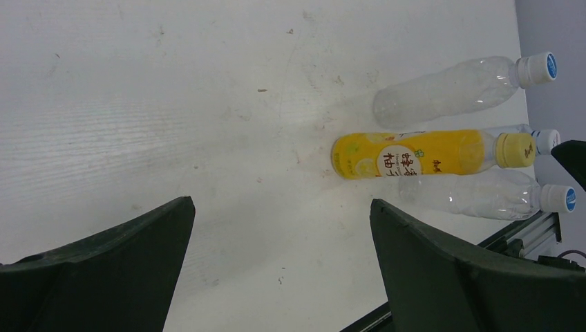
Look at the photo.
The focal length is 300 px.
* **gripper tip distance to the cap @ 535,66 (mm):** 309
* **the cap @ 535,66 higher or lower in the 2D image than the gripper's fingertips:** higher
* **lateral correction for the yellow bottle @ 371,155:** right
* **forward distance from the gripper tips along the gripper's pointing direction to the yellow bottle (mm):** 161
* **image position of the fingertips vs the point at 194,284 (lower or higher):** higher
